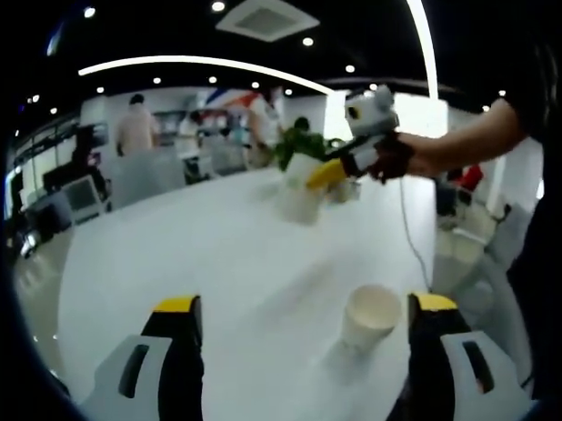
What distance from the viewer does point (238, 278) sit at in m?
0.39

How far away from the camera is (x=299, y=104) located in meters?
5.41

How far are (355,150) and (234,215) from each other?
0.54m

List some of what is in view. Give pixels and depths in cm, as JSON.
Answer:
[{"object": "distant cup", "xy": [300, 194], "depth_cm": 23.7}, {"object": "plant", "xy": [300, 144], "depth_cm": 74.3}]

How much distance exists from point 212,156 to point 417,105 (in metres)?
4.95

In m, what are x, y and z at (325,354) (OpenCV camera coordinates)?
(0.061, 0.217, 0.228)

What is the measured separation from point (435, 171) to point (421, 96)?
5382mm

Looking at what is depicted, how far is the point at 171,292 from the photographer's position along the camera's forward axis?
33.6 cm

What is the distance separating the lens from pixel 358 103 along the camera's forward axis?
23.7cm

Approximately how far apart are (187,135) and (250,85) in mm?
2734

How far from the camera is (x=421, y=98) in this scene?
337.1 centimetres

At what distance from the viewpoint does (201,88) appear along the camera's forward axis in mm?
4193

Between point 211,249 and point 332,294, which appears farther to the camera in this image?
point 211,249

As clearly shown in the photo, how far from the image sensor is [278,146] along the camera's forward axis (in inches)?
31.32

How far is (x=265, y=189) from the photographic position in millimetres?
970

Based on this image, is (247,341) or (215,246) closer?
(247,341)

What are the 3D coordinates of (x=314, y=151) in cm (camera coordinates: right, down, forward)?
(12.8, -23.4, 73.5)

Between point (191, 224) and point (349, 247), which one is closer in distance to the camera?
point (349, 247)
